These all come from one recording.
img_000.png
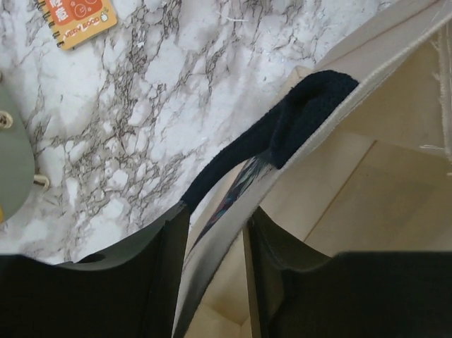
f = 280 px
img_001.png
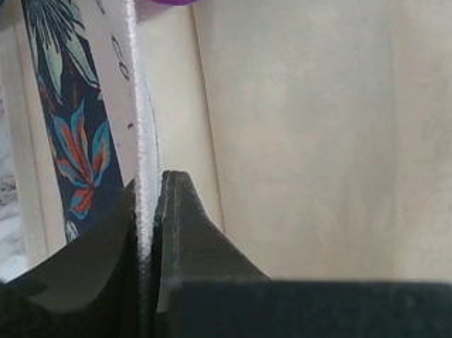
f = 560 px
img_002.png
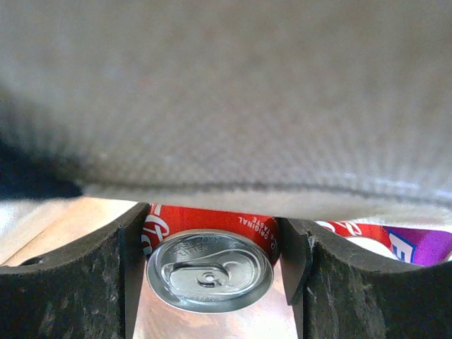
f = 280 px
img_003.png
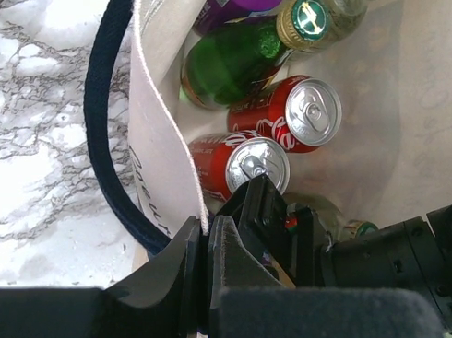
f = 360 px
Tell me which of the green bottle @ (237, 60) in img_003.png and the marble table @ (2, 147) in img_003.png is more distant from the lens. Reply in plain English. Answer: The marble table, by depth.
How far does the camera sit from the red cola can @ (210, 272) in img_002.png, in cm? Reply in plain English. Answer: Somewhere near 11.8 cm.
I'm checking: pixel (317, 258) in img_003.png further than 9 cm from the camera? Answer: Yep
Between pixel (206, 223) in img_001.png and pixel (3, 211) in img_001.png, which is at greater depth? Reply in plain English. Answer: Pixel (3, 211) in img_001.png is further.
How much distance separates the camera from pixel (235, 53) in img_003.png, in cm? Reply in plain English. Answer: 26.0 cm from the camera.
